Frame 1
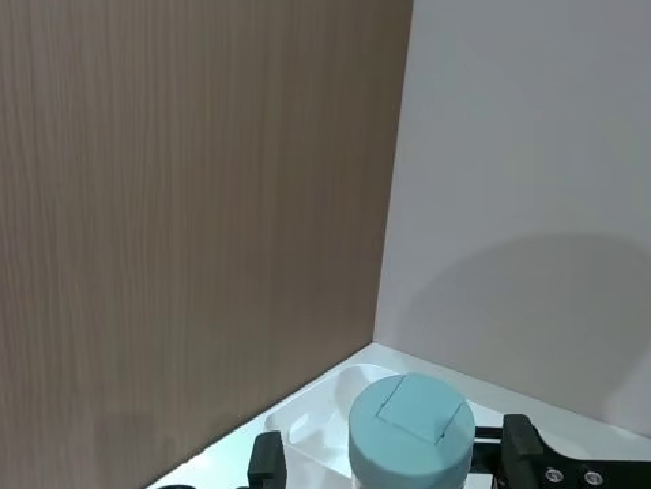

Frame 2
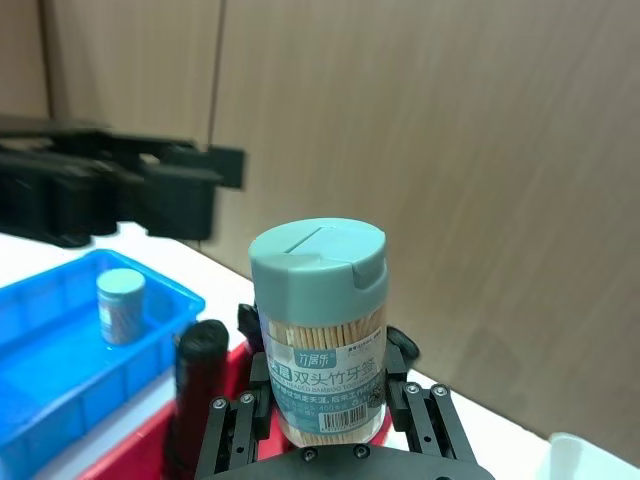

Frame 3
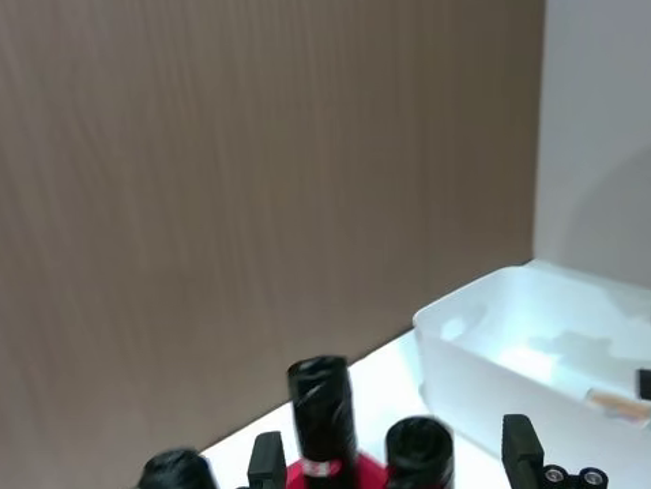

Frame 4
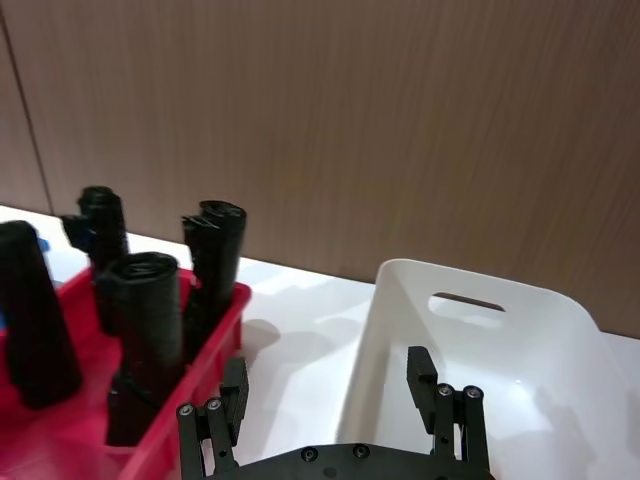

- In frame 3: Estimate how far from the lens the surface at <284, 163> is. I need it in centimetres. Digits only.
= 55.1
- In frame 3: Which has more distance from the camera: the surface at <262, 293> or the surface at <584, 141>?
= surface at <584, 141>
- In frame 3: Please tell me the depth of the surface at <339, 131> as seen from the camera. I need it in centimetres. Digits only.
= 58.4
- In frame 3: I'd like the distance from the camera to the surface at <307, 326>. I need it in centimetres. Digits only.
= 62.0
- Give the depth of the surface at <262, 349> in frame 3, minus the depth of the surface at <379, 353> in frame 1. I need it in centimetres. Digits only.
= -34.6
